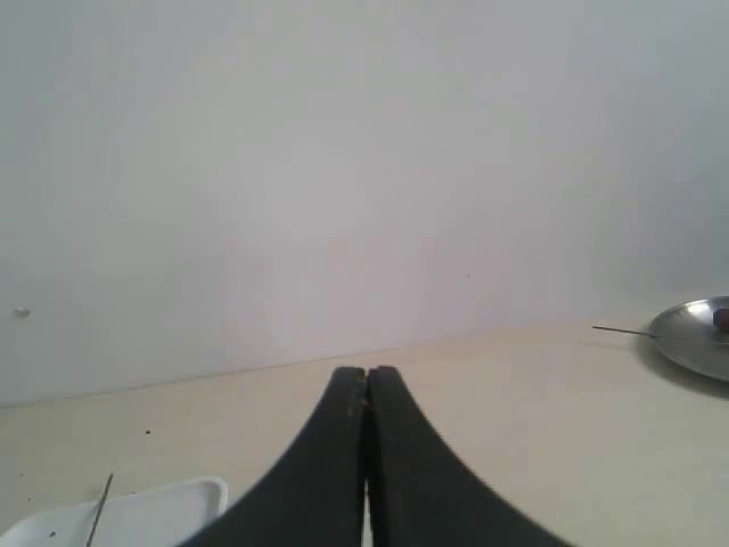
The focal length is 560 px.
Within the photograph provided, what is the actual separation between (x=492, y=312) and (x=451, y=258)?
87 millimetres

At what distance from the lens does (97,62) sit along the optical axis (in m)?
0.573

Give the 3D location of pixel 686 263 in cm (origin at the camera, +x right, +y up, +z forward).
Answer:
(36.8, -1.5, 64.5)

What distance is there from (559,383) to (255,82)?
0.428 meters

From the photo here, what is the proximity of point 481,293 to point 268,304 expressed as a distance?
0.828ft

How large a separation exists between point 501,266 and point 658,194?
0.600ft

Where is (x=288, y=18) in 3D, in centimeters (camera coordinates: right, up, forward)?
(-7.2, 22.8, 55.5)

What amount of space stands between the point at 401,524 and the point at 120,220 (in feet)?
2.087

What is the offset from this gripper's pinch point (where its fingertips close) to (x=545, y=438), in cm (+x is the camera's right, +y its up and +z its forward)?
(15.2, -12.4, 35.7)

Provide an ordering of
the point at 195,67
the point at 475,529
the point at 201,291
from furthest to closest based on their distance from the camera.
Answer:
the point at 201,291, the point at 195,67, the point at 475,529

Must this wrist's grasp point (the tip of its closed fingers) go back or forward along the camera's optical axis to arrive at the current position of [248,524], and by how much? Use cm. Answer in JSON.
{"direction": "back", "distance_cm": 5.6}

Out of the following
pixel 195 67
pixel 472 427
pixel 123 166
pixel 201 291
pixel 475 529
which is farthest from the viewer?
pixel 201 291

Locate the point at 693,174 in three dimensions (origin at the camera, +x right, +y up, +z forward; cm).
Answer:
(35.5, 8.1, 60.8)

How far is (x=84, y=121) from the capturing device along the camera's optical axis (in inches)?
23.39

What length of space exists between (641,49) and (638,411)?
349mm

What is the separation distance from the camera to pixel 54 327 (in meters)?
0.683

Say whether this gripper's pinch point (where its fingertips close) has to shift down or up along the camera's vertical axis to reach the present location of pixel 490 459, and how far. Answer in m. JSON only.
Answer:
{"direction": "down", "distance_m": 0.137}

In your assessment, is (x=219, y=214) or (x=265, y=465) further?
(x=219, y=214)

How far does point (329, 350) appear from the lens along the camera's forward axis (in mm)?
690

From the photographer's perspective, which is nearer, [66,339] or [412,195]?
[412,195]

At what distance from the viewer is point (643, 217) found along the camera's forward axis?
2.053ft

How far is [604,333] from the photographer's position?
0.630 m

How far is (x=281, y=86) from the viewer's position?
57.8cm

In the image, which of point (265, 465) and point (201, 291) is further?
point (201, 291)

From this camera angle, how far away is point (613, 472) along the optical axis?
1.398 feet

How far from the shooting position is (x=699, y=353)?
1.811 feet

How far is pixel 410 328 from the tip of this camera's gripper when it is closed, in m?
0.564
